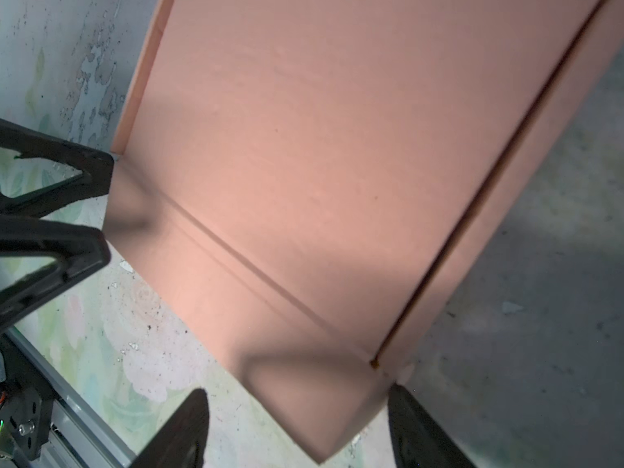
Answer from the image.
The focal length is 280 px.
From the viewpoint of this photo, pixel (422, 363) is 11.7cm away.
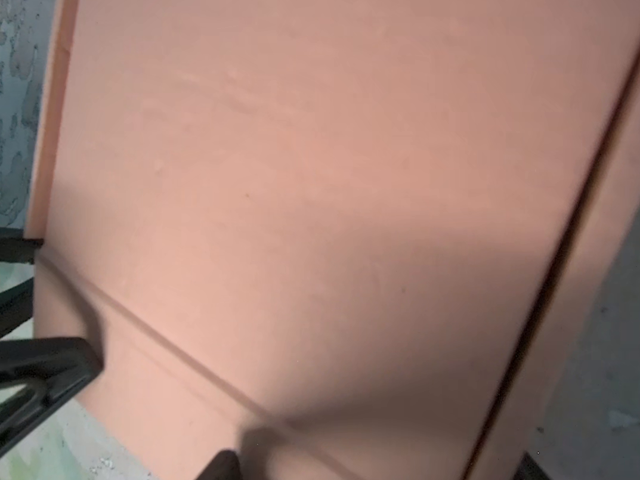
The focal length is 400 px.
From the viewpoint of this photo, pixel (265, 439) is 9.5cm away.
